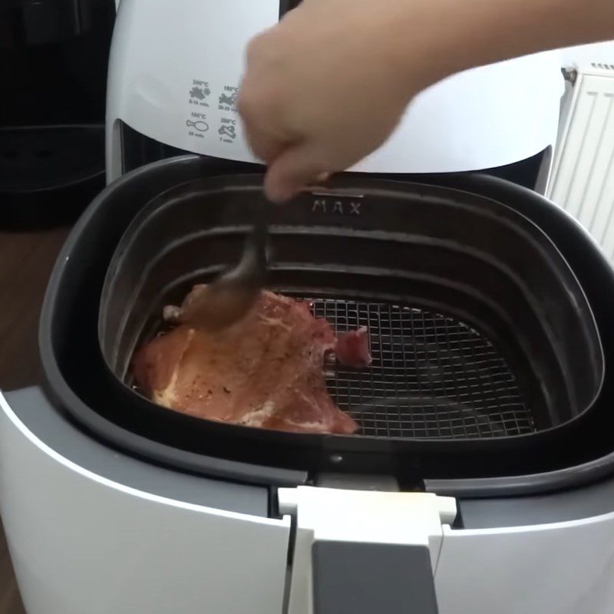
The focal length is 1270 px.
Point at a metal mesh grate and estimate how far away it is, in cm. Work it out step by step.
Position in the image: (424, 375)
Edges: (314, 314), (533, 424)
Size in the image = sqrt((533 - 314)**2 + (424 - 314)**2) = 245 px
Actual size ~ 11.2 cm
Distance = focal length * actual size / size in the image = 1270 * 11.2 / 245 = 58.1 cm
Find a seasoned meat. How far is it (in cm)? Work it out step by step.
Position in the image: (247, 371)
Edges: (133, 361), (322, 375)
Size in the image = sqrt((322 - 133)**2 + (375 - 361)**2) = 190 px
Actual size ~ 8.3 cm
Distance = focal length * actual size / size in the image = 1270 * 8.3 / 190 = 55.5 cm
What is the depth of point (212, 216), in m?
0.58
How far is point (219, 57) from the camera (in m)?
0.58
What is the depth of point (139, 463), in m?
0.45
